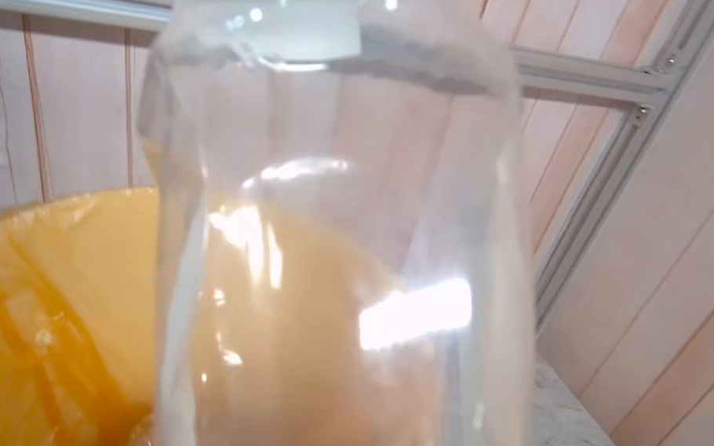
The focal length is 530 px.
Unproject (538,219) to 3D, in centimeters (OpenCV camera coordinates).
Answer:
(26.9, 0.2, 80.5)

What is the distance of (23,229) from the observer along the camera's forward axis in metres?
0.299

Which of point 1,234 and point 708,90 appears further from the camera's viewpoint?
point 708,90

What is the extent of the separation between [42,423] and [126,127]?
0.872 feet

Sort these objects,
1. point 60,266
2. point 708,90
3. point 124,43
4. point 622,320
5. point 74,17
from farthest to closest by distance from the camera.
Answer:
point 622,320 → point 708,90 → point 124,43 → point 74,17 → point 60,266

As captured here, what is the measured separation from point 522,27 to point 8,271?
1.803ft

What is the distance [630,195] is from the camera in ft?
2.517

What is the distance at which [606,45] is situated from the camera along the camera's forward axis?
0.679m

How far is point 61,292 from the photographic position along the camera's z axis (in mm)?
334

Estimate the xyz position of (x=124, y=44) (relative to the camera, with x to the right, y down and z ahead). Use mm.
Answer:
(-199, -137, 477)

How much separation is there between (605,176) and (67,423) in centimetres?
72.6

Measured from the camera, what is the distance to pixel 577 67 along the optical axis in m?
0.645

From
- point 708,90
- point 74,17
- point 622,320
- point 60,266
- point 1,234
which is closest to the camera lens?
point 1,234

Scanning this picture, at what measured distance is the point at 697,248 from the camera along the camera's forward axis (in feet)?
2.251

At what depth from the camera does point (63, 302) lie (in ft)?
1.106

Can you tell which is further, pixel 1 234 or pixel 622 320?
pixel 622 320

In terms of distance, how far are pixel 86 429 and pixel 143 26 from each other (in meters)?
0.298

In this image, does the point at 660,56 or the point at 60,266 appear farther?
the point at 660,56

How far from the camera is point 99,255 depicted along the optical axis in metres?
0.346

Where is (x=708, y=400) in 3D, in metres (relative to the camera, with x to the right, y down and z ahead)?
(0.451, 0.215, 0.661)

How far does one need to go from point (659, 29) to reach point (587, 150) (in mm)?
148

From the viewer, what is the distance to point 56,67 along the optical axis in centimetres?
46.4

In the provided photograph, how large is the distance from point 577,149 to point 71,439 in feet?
2.245
